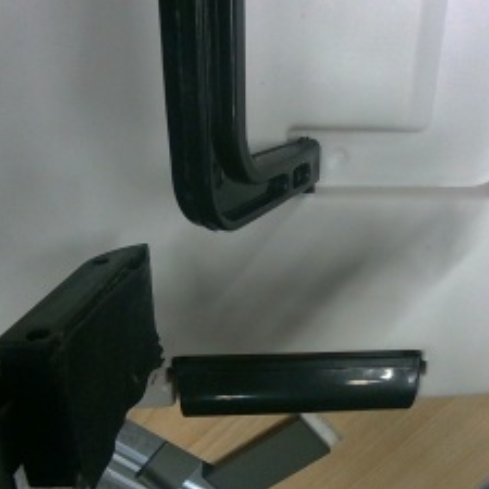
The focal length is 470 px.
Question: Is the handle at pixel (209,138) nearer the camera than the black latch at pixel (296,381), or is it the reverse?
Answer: The handle.

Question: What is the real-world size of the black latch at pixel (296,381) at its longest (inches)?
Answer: Approximately 2.6in.

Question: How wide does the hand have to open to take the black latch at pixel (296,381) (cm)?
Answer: Maybe 1.6cm.

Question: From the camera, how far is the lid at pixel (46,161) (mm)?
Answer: Its depth is about 105mm.

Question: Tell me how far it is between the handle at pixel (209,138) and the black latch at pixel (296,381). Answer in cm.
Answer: They're about 8.1cm apart.

